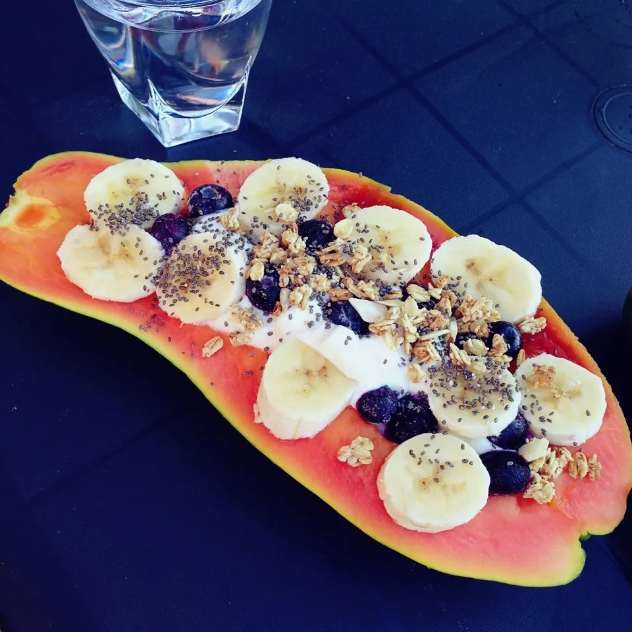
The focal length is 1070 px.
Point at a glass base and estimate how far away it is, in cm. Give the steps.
Position in the image: (184, 125)
Endpoints: (124, 103), (239, 121)
Size in the image = sqrt((239 - 124)^2 + (121 - 103)^2) = 116 px
Real size ≈ 4.3 cm
Depth = focal length * real size / size in the image = 1070 * 4.3 / 116 = 39.7 cm
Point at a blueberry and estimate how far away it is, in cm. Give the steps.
Position in the image: (411, 419)
Endpoints: (387, 438), (429, 404)
Size in the image = sqrt((429 - 387)^2 + (438 - 404)^2) = 54 px
Real size ≈ 1.6 cm
Depth = focal length * real size / size in the image = 1070 * 1.6 / 54 = 31.7 cm
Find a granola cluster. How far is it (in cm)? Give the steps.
Position in the image: (554, 468)
Endpoints: (530, 470), (600, 463)
Size in the image = sqrt((600 - 530)^2 + (470 - 463)^2) = 70 px
Real size ≈ 2.1 cm
Depth = focal length * real size / size in the image = 1070 * 2.1 / 70 = 32.1 cm
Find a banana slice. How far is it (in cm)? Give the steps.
Position in the image: (432, 483)
Endpoints: (377, 486), (488, 480)
Size in the image = sqrt((488 - 377)^2 + (486 - 480)^2) = 111 px
Real size ≈ 3.1 cm
Depth = focal length * real size / size in the image = 1070 * 3.1 / 111 = 29.9 cm
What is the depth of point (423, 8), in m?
0.452
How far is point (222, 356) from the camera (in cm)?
32.3
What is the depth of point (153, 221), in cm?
33.7
